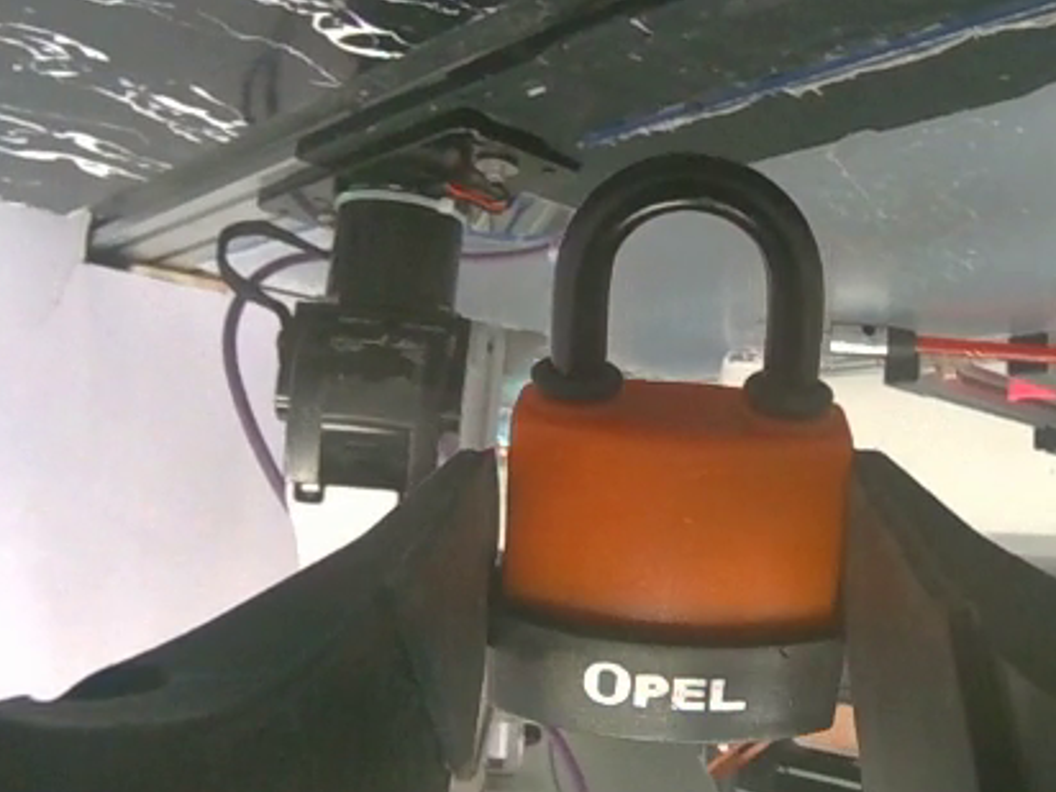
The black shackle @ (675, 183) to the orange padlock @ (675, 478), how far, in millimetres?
around 36 millimetres
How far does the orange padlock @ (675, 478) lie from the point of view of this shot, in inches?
around 5.2 inches
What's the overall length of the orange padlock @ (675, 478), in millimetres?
around 72 millimetres
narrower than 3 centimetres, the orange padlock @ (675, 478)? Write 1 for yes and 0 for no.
0
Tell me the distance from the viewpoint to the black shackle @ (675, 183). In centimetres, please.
around 13.6 centimetres
